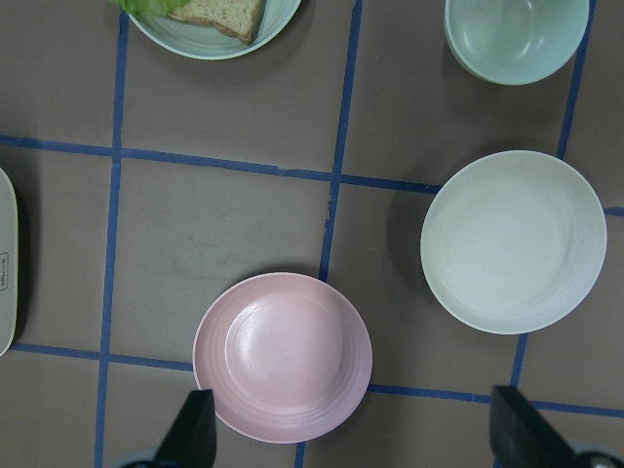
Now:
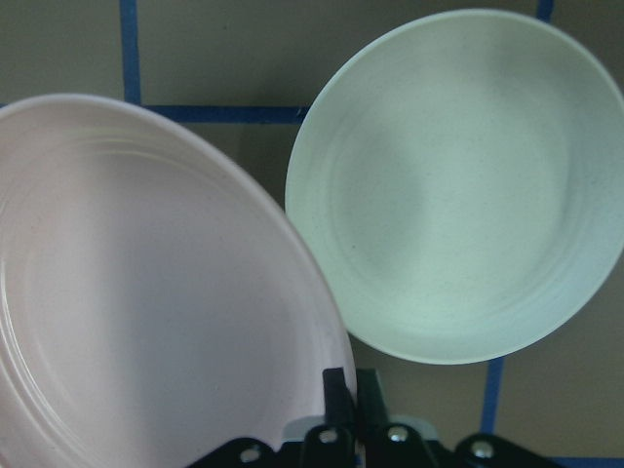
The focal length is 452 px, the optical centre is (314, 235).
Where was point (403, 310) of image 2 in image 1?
[472, 303]
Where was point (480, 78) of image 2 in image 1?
[526, 181]
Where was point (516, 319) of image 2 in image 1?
[536, 313]
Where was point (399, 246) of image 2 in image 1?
[474, 266]
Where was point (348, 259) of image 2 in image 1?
[445, 270]
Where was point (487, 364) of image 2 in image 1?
[517, 339]
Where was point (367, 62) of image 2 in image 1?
[471, 169]
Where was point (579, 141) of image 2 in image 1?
[576, 219]
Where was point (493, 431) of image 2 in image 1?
[516, 383]
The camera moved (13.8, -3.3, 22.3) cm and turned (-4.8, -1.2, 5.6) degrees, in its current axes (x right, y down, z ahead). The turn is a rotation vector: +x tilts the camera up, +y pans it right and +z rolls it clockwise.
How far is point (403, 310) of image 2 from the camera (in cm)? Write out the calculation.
In image 1: (472, 303)
Lens distortion: small
Without the rotation = (472, 303) rotated by (4.8, 1.2, -5.6) degrees = (485, 249)
Shift in x = 485 - 403 = 82 px
Pixels from centre = 485 - 314 = 171 px
Depth = (focal length * move right - pixels from centre * move ahead) / shift = (452 * 13.8 - 171 * 22.3) / 82 = (6237.6 - 3813.3) / 82 = 2424.3 / 82 = 29.6 cm
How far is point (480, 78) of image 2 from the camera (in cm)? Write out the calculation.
In image 1: (526, 181)
Lens distortion: small
Without the rotation = (526, 181) rotated by (4.8, 1.2, -5.6) degrees = (533, 120)
Shift in x = 533 - 480 = 53 px
Pixels from centre = 533 - 314 = 219 px
Depth = (focal length * move right - pixels from centre * move ahead) / shift = (452 * 13.8 - 219 * 22.3) / 53 = (6237.6 - 4883.7) / 53 = 1353.9 / 53 = 25.5 cm
